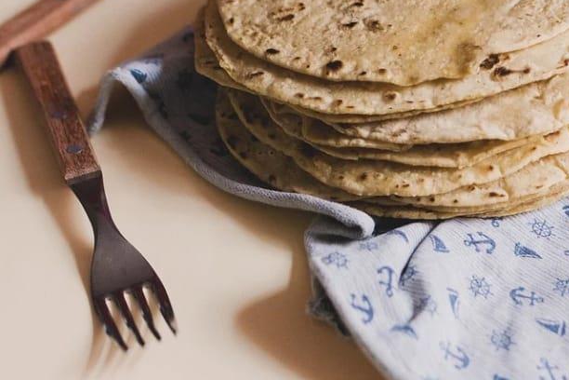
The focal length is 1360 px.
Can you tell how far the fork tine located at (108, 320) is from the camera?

45.1cm

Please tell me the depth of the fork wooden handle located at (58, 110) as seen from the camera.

51.9cm

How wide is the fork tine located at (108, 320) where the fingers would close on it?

0.4cm

